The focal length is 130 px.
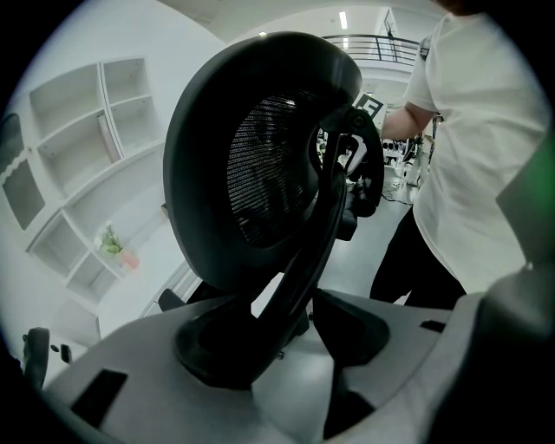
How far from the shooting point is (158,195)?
2.350ft

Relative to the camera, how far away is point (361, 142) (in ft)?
0.76

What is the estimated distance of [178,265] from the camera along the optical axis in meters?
0.47

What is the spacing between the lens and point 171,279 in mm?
435

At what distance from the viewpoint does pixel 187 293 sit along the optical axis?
0.50 m

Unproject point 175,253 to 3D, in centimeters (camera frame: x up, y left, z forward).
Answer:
(-15.3, 50.8, 53.6)

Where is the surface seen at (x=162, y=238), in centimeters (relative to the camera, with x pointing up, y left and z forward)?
(-9.5, 71.7, 64.7)

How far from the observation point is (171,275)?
0.44 metres

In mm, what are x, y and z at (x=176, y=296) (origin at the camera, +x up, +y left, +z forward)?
(-304, 424, 416)

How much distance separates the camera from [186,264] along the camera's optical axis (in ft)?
1.64

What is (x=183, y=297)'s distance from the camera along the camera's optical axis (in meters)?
0.48

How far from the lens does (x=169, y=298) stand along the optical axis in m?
0.39
